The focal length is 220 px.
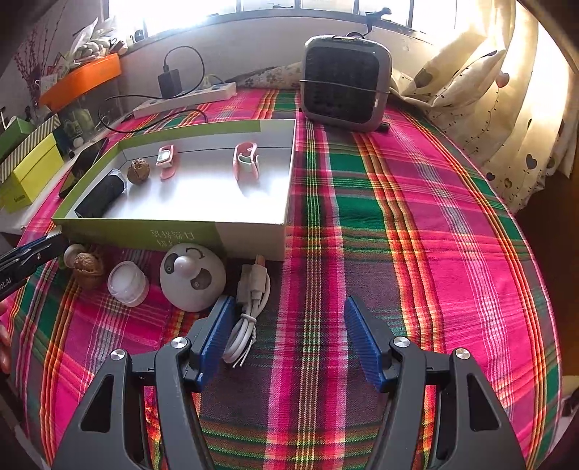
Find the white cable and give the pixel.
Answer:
(246, 318)

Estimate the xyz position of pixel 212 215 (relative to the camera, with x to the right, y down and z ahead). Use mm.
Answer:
(-59, -21, 167)

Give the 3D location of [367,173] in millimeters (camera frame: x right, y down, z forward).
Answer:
(80, -69, 206)

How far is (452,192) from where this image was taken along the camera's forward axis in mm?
194

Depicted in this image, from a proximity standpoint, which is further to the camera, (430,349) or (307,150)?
(307,150)

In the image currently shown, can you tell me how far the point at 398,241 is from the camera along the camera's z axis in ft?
0.499

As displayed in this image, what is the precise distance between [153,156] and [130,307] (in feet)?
0.670

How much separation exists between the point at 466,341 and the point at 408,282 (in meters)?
0.062

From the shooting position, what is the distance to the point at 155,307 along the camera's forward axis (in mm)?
121

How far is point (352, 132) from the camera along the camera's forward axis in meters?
0.265

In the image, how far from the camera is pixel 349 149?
0.772 feet

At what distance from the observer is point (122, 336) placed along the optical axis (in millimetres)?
106

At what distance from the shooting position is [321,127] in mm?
273

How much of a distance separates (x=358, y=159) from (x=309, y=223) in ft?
0.377

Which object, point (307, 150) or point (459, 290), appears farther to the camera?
point (307, 150)

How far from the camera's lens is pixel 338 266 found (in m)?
0.140

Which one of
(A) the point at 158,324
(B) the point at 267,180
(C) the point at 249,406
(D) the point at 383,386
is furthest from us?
(B) the point at 267,180

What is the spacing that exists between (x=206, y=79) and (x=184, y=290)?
1.603 feet
